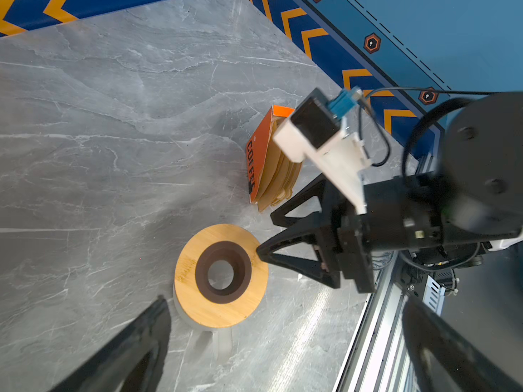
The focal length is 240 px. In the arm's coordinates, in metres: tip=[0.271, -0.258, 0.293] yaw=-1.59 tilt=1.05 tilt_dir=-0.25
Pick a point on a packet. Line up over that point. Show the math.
Packet: pixel (272, 161)
Going straight down, the gripper lands at: (215, 324)
Error right in the picture ≈ 0.064 m
Error up in the picture ≈ 0.213 m
Picture right, in the arm's axes = (cos(yaw), sin(yaw)) = (cos(-1.59), sin(-1.59)) = (-0.019, -1.000)
Picture up, in the arm's axes = (-sin(yaw), cos(yaw)) = (1.000, -0.019)
Move = error right × picture right + error up × picture up = 0.064 × (-0.019, -1.000) + 0.213 × (1.000, -0.019) = (0.212, -0.068) m
New position = tip + move = (0.271, -0.258) + (0.212, -0.068) = (0.483, -0.326) m
Length of the move = √(0.212² + (-0.068)²) = 0.223 m
Lined up before moving (within 0.02 m)? 0.223 ≥ 0.02, so no
